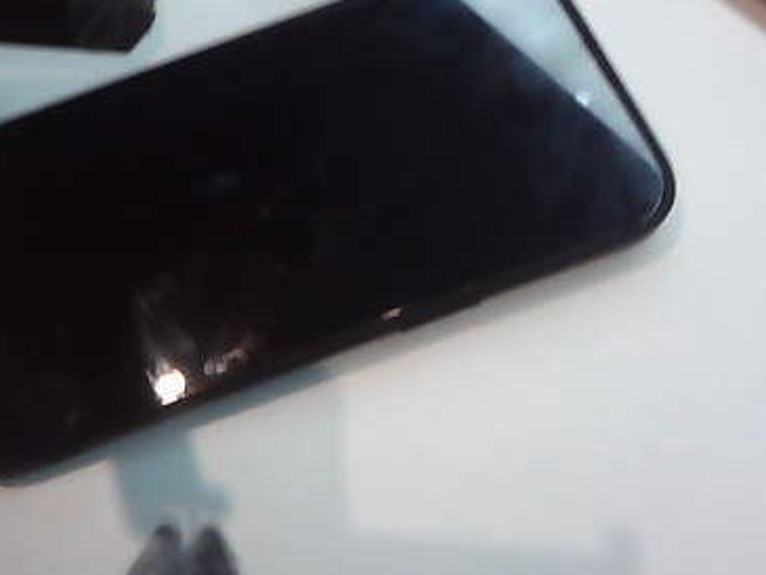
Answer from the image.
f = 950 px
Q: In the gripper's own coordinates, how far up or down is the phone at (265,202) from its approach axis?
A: down 4 cm
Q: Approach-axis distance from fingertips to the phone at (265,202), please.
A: 11 cm
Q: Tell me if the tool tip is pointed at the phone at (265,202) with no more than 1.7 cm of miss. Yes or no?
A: no
